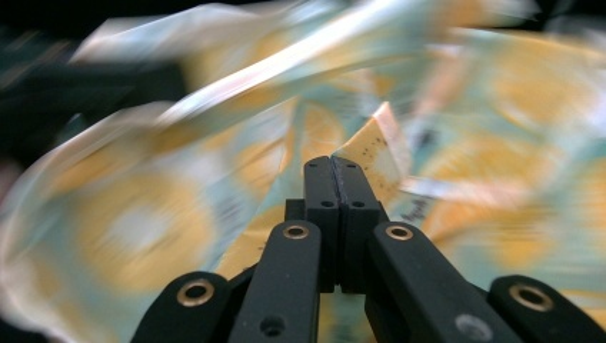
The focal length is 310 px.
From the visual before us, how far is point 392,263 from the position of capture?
0.060 meters

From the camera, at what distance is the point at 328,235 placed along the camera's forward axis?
0.259 feet

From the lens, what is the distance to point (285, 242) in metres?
0.068

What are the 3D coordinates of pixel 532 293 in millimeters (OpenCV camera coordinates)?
(42, 22, 56)

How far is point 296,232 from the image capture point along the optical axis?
72mm

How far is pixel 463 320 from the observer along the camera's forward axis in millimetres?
47

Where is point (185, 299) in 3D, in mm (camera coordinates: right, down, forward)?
(-21, 23, 54)

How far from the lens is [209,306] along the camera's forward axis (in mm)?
52

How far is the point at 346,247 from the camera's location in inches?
3.11

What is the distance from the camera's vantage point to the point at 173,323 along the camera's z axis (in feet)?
0.161

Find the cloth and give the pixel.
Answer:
(143,220)
